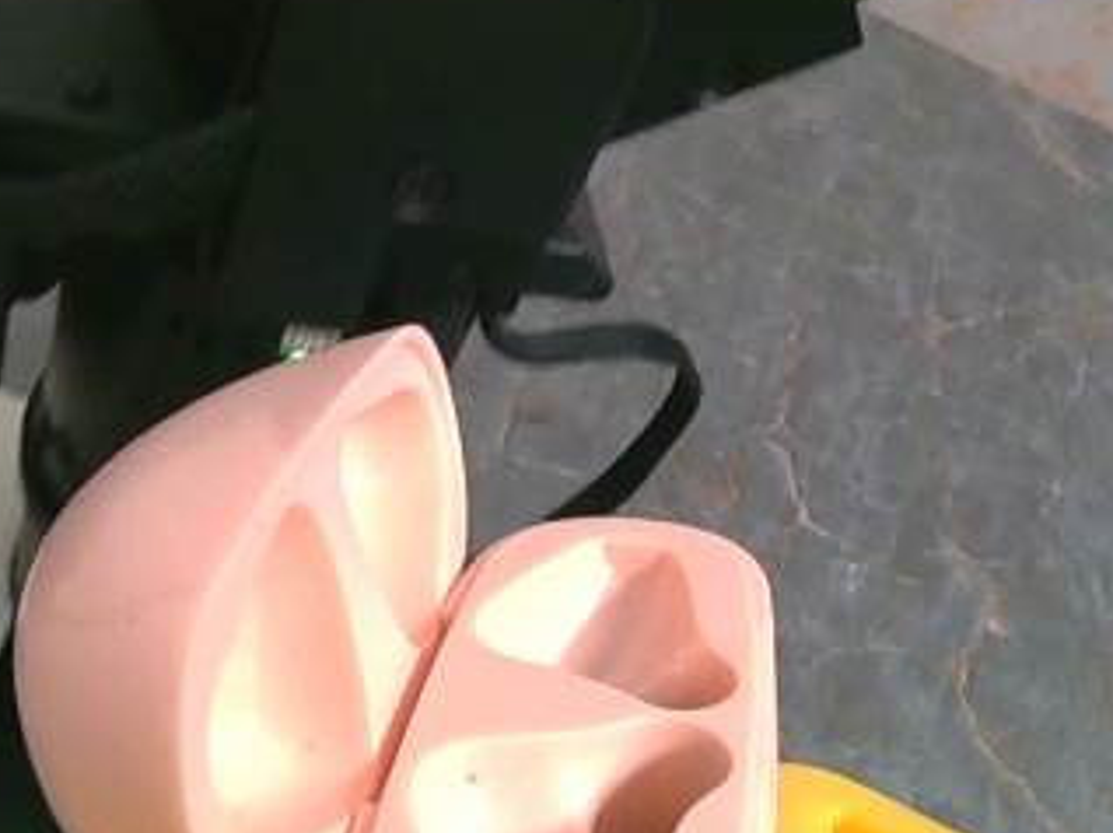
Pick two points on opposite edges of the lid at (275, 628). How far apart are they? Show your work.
Actual span ≈ 2.2 cm
Opposite edges: (50, 538), (413, 683)
Apparent span = √((413 − 50)² + (683 − 538)²) = 391 px
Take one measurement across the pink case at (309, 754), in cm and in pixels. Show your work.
Actual span ≈ 3.8 cm
Opposite edges: (33, 754), (775, 754)
Apparent span = 775 − 33 = 742 px
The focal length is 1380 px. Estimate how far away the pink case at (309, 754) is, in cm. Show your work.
Depth = focal length × actual span / apparent span = 1380 × 3.8 / 742 = 7.1 cm
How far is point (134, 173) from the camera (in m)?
0.14
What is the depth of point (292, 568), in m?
0.07
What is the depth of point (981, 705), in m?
0.40
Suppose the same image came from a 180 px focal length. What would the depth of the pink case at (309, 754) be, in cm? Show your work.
Depth = focal length × actual span / apparent span = 180 × 3.8 / 742 = 0.9 cm
